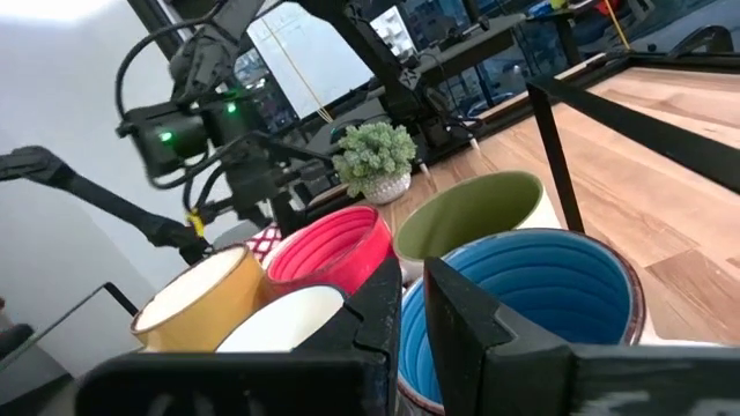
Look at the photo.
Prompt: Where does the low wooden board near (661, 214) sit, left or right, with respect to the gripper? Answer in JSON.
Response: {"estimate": "right"}

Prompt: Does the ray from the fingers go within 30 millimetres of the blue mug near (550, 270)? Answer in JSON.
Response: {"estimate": false}

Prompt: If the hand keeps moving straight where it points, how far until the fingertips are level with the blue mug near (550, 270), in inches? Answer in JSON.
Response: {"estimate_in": 1.4}

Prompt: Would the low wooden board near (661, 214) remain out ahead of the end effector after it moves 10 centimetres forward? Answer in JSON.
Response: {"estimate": true}

